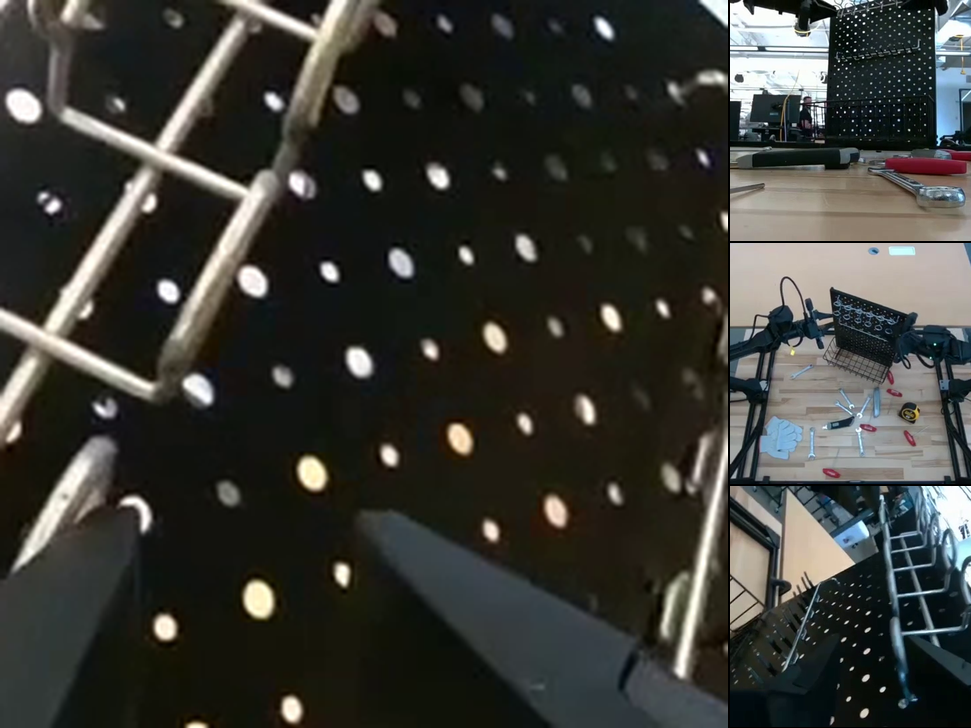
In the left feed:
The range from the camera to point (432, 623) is 3.3 in.
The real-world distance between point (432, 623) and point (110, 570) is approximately 1.0 in.
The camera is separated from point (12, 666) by 2.7 in.
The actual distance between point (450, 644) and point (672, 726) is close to 0.7 in.
